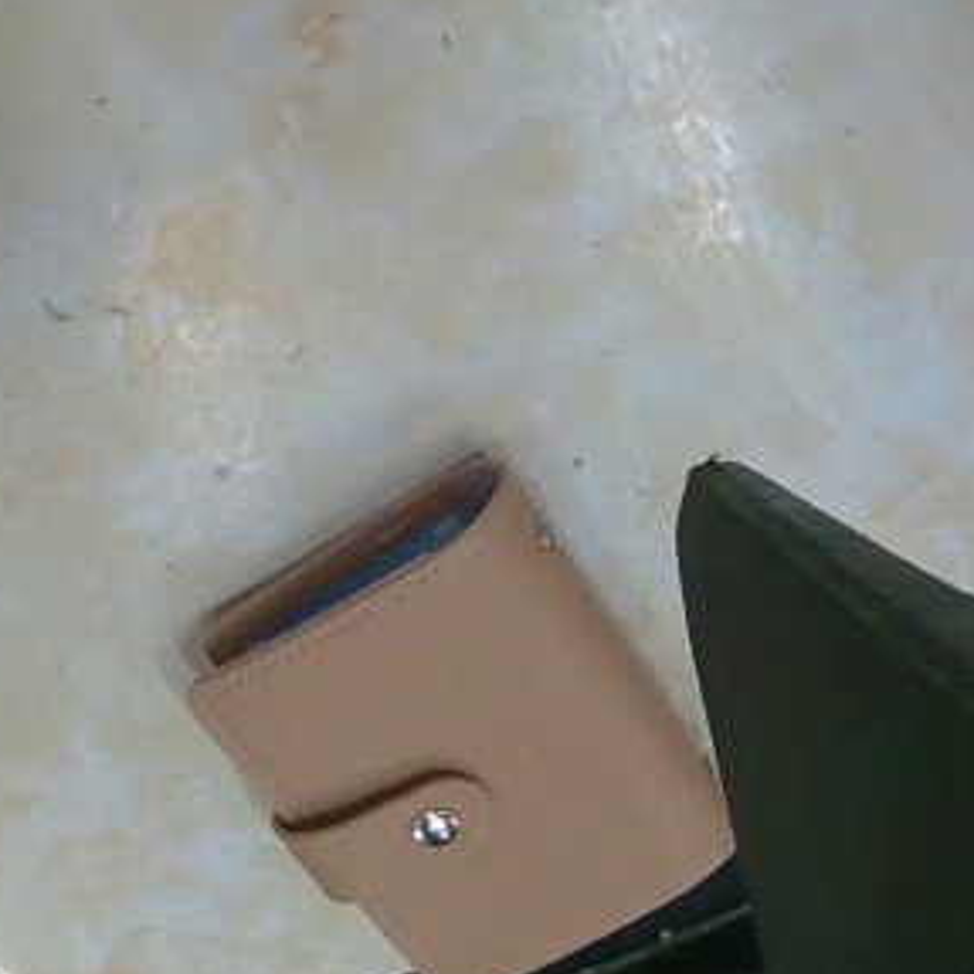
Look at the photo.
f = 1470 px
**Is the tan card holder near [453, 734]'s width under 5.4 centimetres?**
No

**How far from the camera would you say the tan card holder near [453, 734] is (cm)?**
29.2

